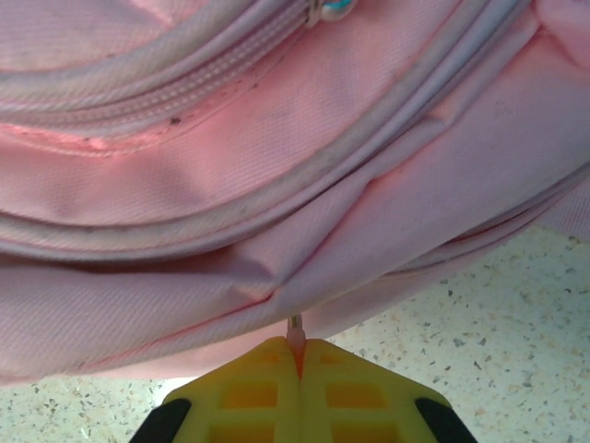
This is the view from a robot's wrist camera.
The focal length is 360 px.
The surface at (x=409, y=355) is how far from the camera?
Depth: 15.4 centimeters.
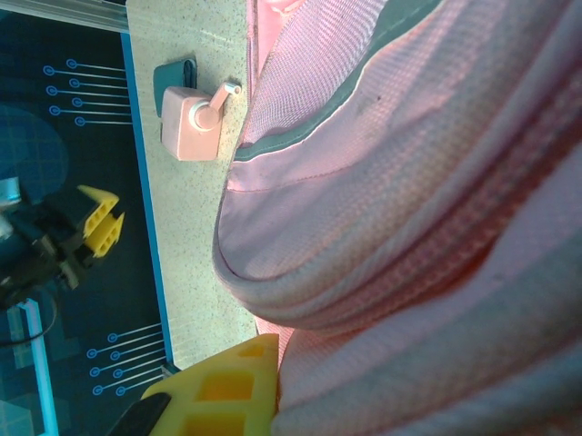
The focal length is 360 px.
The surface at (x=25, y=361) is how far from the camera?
Depth: 61.9 centimeters.
